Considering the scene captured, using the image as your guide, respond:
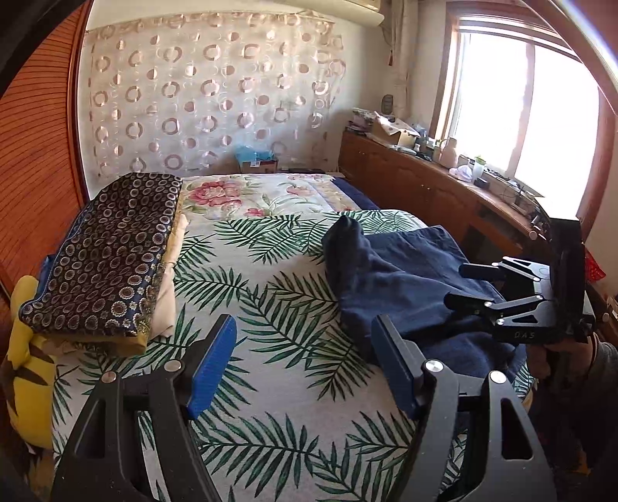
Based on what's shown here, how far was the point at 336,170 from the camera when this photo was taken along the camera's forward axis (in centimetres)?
214.1

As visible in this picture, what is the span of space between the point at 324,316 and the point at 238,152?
179.1 cm

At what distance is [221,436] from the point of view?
0.139 metres

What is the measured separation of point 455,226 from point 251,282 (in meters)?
1.306

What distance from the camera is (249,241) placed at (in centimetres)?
34.6

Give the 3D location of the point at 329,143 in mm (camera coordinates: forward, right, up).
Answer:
(1959, 245, 1034)

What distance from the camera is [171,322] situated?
208 millimetres

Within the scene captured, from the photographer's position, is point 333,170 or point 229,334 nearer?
point 229,334

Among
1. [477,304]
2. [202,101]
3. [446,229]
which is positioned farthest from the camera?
[202,101]

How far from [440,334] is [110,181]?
2.228 meters

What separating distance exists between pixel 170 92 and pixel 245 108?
0.611 meters

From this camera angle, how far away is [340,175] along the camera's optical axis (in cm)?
205.6

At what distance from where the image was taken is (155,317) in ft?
0.650

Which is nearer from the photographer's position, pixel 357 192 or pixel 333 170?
pixel 357 192

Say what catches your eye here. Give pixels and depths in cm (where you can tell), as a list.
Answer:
- garment (394, 270): 28.0 cm
- window (522, 108)

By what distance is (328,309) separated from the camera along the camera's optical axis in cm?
26.2

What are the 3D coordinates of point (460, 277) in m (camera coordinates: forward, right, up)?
(0.305, 0.240, -0.029)

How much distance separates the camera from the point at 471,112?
117.5 centimetres
